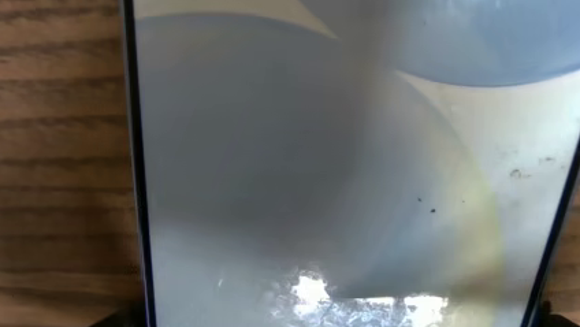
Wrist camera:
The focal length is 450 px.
How much more distant from the viewpoint is the spot at (75, 205) than the spot at (244, 37) (cm)?
2.4 cm
How much more distant from the viewpoint is the spot at (106, 158) than the spot at (323, 34) (cm)?
2.1 cm
